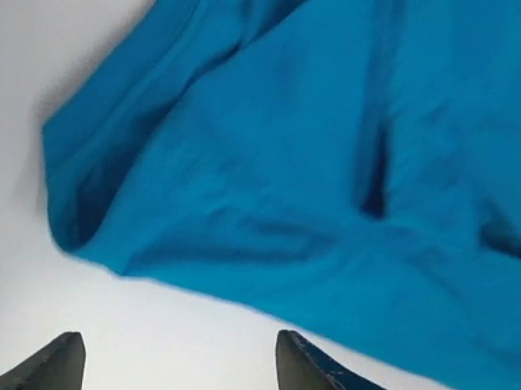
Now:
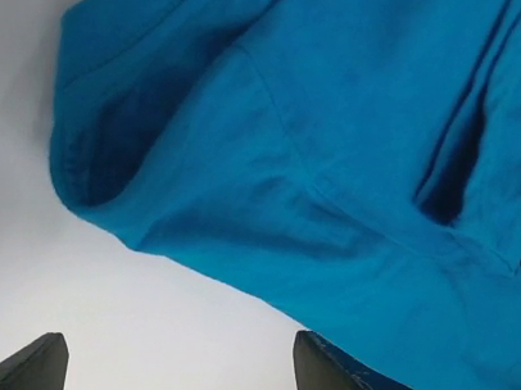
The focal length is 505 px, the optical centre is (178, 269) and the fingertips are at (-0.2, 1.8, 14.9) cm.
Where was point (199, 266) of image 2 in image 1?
[179, 281]
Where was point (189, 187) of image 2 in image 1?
[153, 224]
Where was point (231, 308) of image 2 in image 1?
[221, 316]
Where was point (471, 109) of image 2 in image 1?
[376, 124]
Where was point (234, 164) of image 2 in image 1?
[186, 202]
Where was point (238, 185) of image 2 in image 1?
[193, 217]
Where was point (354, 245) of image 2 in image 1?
[308, 249]
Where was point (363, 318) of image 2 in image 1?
[344, 312]
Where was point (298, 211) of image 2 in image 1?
[249, 228]
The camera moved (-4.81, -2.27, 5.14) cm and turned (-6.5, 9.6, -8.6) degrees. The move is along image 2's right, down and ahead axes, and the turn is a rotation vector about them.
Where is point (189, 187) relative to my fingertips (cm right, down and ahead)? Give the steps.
In image 1: (153, 224)
Lens distortion: small
With the camera's turn undone = (153, 224) rotated by (6.5, -9.6, 8.6) degrees = (77, 154)
Parallax in x = 77 - 189 = -112 px
Pixels from centre = 77 - 178 = -101 px
Depth = (focal length · move right - pixels from centre · move ahead) / parallax = (505 · (-4.81) - (-101) · 5.14) / (-112) = (-2429.05 - (-519.14)) / (-112) = -1909.91 / (-112) = 17.1 cm
Right of the camera = (x - centre x) · depth / focal length = (189 - 178) · 17.1 / 505 = 0.4 cm
Down from the camera = (y - centre y) · depth / focal length = (187 - 269) · 17.1 / 505 = -2.8 cm
Offset = (right, down, depth) - fingertips = (0.4, -2.8, 17.1) - (-0.2, 1.8, 14.9) = (0.6, -4.6, 2.2) cm
Would the fingertips close on that exact spot? no
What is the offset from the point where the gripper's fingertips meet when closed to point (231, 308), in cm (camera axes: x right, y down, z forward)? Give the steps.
In image 1: (221, 316)
Lens distortion: small
With the camera's turn undone = (221, 316) rotated by (6.5, -9.6, 8.6) degrees = (133, 258)
Parallax in x = 133 - 231 = -98 px
Pixels from centre = 133 - 178 = -45 px
Depth = (focal length · move right - pixels from centre · move ahead) / parallax = (505 · (-4.81) - (-45) · 5.14) / (-98) = (-2429.05 - (-231.3)) / (-98) = -2197.75 / (-98) = 22.4 cm
Right of the camera = (x - centre x) · depth / focal length = (231 - 178) · 22.4 / 505 = 2.4 cm
Down from the camera = (y - centre y) · depth / focal length = (308 - 269) · 22.4 / 505 = 1.7 cm
Offset = (right, down, depth) - fingertips = (2.4, 1.7, 22.4) - (-0.2, 1.8, 14.9) = (2.6, -0.1, 7.5) cm
Would the fingertips close on that exact spot? no
